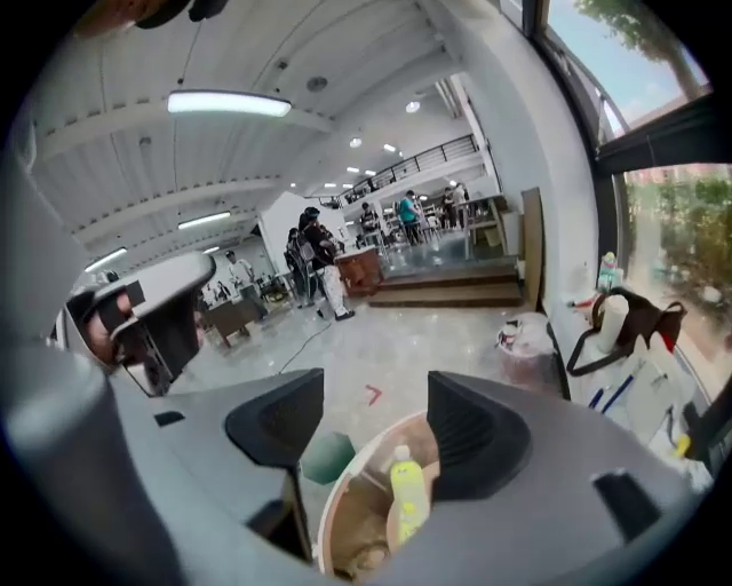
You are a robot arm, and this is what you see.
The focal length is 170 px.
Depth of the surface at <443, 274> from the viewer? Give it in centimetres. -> 211.6
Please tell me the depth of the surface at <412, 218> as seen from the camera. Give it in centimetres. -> 447.5
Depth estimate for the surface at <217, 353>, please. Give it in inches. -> 93.9
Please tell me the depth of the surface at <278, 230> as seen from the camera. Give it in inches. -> 182.0
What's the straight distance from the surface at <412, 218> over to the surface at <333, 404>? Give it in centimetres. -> 461.0
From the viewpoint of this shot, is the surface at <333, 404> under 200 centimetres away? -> yes
